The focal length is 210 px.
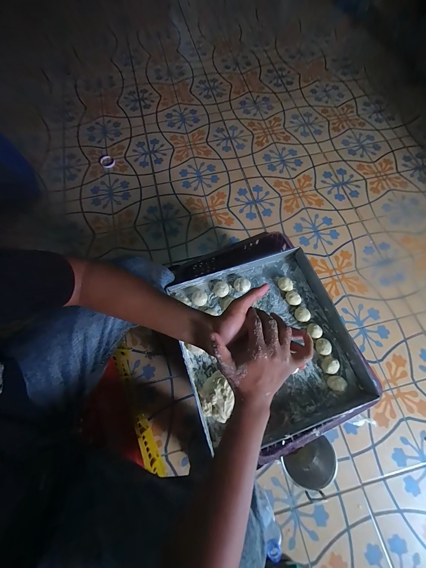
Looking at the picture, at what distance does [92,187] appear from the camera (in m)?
1.174

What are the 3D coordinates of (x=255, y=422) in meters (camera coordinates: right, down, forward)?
(0.060, 0.197, 0.302)

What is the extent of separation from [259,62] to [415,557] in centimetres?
239.6

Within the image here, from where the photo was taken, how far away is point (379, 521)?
707mm

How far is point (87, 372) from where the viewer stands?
443mm

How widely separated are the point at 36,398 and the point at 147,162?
120.3cm

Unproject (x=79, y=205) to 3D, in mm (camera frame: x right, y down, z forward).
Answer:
(-729, -427, 1163)

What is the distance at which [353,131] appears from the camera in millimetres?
1265

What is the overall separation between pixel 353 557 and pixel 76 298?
1128 mm

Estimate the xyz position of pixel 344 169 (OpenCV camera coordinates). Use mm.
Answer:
(742, -643, 1195)

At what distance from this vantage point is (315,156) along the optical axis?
121.9 centimetres

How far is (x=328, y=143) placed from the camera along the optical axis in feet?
4.143

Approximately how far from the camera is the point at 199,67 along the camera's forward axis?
1471 millimetres

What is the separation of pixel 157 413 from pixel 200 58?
211.5cm

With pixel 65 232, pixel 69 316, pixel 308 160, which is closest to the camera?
pixel 69 316

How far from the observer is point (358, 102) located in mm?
1317

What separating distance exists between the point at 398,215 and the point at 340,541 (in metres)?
1.396

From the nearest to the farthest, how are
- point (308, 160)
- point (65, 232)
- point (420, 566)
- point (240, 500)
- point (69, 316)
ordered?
point (240, 500)
point (69, 316)
point (420, 566)
point (65, 232)
point (308, 160)

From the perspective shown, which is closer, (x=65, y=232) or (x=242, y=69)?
(x=65, y=232)

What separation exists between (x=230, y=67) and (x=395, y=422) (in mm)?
2165

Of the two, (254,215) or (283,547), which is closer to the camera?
(283,547)

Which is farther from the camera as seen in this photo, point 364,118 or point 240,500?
point 364,118

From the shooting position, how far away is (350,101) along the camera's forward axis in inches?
51.83
